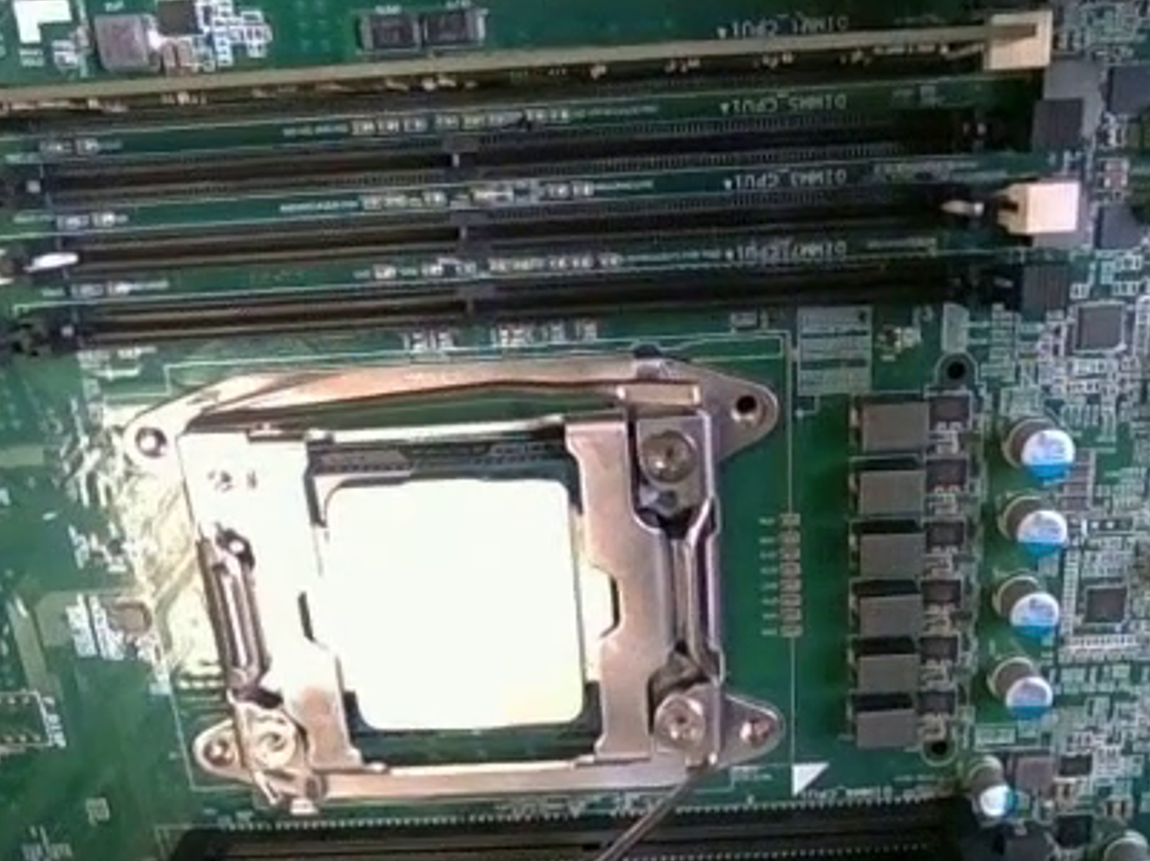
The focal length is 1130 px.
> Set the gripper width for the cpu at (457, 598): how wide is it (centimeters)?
4.3
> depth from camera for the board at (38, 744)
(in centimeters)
19.9
